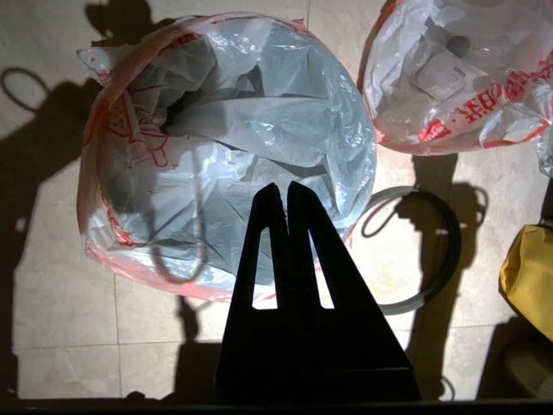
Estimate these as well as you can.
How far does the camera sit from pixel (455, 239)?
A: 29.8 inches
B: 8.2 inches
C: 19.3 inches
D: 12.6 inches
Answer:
A
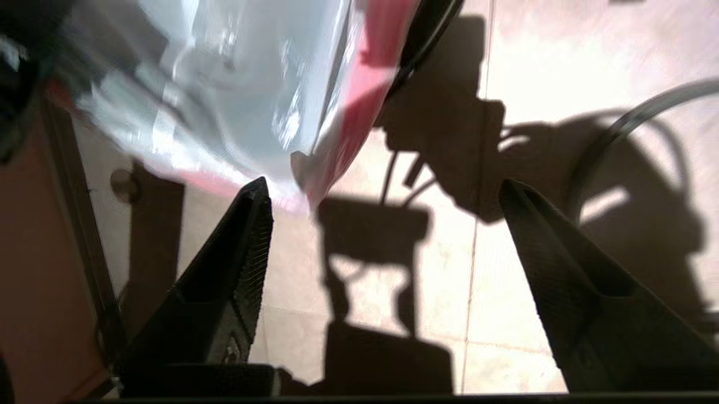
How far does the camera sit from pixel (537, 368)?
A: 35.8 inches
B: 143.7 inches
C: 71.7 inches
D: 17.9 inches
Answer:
D
